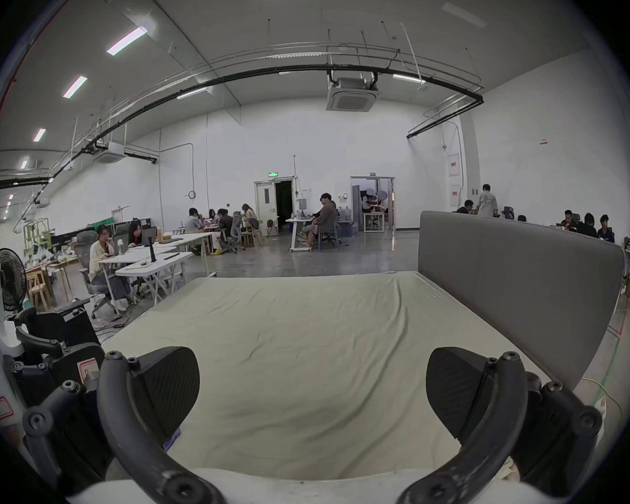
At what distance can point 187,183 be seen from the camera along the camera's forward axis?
6.86 meters

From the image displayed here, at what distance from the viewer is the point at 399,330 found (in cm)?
82.9

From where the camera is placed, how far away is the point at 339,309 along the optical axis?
1078 mm

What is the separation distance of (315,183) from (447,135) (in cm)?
580.2

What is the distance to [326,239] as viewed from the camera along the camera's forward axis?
5.20 meters

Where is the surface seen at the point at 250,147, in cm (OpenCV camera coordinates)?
(-238.8, -387.1, 663.0)

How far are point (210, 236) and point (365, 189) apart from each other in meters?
5.57

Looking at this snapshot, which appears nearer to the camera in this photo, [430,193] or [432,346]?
[432,346]

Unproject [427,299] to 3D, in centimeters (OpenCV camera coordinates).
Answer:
(67.8, 28.3, 108.0)

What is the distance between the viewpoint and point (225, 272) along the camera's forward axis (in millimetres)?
3462

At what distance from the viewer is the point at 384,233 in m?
7.04

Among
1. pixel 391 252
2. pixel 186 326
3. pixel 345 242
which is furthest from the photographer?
pixel 345 242

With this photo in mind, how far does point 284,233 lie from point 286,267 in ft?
13.33

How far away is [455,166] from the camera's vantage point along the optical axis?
6.08m

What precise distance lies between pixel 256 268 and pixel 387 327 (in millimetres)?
3149

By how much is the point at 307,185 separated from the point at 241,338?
6771 millimetres

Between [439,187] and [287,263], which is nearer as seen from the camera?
[287,263]

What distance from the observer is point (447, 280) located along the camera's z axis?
1133 mm

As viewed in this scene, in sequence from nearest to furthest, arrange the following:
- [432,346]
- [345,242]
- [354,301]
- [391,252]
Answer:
[432,346]
[354,301]
[391,252]
[345,242]

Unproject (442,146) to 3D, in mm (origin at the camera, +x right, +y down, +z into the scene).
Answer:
(5197, -4279, 6456)

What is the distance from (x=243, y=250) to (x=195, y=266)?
1552mm

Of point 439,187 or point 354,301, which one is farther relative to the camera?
point 439,187

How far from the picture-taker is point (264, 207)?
23.705 ft
